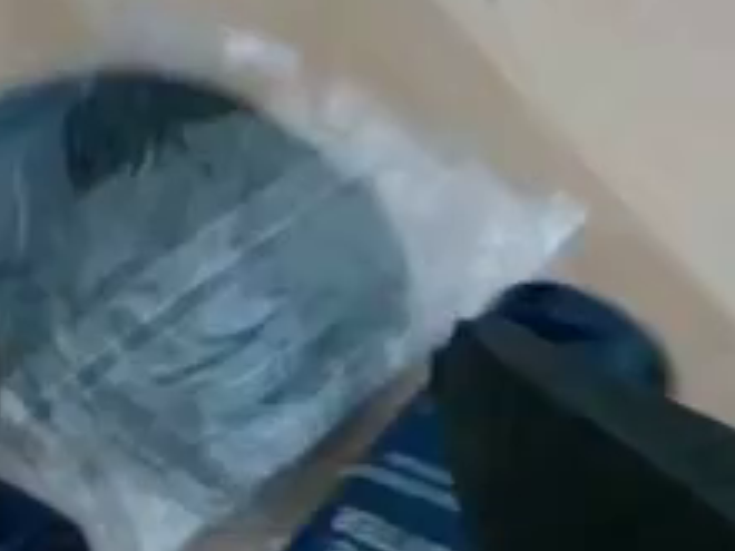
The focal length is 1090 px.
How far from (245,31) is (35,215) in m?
0.08

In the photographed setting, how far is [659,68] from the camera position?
0.24 m

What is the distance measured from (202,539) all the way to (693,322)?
9.0 cm

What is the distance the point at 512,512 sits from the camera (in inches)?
3.88

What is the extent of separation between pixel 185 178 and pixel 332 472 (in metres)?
0.06

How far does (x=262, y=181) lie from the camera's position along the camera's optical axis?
0.635ft

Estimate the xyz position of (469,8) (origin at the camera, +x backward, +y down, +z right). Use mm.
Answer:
(-250, -59, 22)

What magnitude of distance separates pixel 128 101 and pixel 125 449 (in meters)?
0.07

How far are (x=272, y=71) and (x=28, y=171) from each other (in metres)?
0.06

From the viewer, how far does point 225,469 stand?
165 mm

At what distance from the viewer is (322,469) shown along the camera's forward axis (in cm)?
17.0

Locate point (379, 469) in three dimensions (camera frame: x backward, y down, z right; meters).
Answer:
(-0.160, 0.027, 0.001)

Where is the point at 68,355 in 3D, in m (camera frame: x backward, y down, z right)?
(-0.168, 0.013, -0.047)

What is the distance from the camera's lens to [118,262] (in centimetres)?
17.9

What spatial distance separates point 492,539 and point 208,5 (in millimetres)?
170

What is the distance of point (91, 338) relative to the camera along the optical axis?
17.0 centimetres

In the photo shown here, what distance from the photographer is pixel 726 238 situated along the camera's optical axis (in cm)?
21.1

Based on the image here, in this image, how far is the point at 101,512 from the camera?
0.518 ft
